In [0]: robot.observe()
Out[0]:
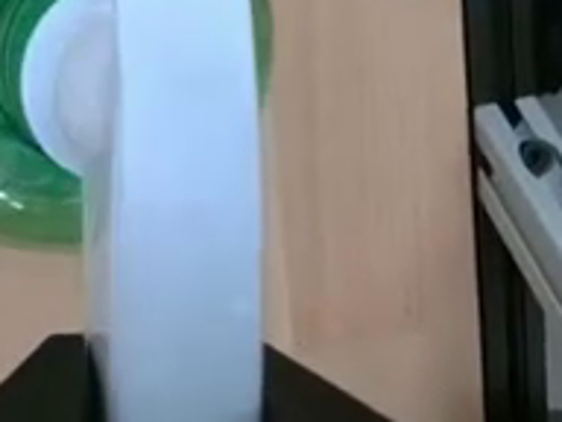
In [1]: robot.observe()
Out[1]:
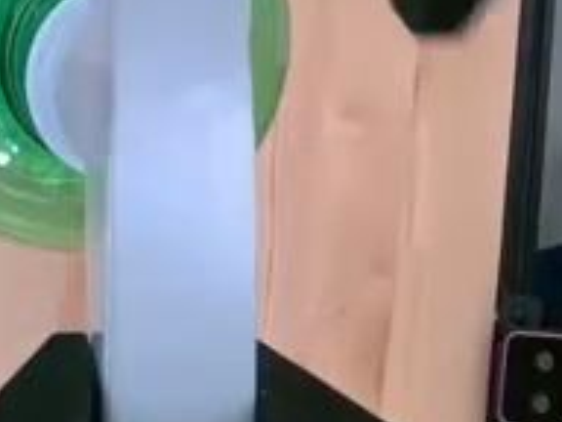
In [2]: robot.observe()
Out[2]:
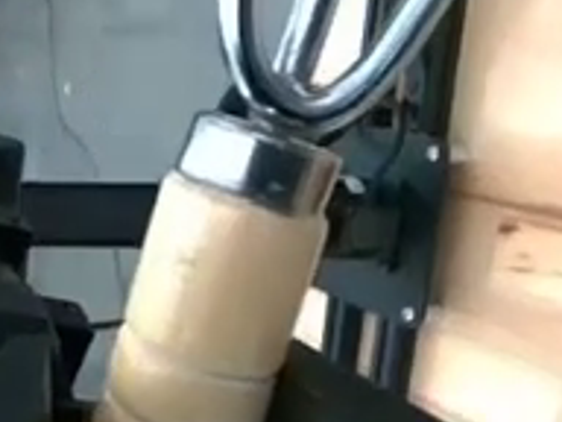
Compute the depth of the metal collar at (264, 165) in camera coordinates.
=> 9.3cm
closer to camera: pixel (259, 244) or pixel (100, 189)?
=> pixel (259, 244)
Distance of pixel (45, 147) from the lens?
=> 358.8cm
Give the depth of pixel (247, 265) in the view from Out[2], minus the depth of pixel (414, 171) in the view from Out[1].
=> -36.8cm
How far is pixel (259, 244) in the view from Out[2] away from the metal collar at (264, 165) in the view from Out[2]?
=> 0.8cm
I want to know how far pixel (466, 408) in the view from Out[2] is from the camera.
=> 64.6cm
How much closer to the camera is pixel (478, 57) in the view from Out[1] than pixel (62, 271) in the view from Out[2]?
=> 273.9cm
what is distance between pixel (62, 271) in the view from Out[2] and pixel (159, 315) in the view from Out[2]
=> 322.6cm
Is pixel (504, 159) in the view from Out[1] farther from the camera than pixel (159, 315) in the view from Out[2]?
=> yes
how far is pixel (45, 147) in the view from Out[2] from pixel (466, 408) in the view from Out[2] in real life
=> 313.9cm
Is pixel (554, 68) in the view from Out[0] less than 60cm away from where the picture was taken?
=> yes
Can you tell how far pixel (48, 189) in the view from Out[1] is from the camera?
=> 17.0cm
